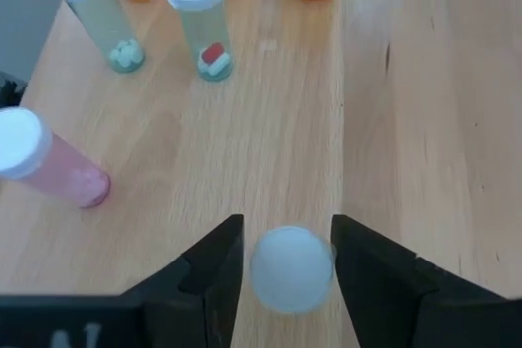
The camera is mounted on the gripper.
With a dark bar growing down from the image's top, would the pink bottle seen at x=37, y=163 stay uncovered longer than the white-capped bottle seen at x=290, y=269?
no
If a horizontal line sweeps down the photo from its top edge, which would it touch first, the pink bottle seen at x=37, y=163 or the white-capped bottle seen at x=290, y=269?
the pink bottle
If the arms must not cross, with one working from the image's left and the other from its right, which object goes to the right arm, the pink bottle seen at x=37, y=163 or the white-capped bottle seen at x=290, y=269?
the white-capped bottle
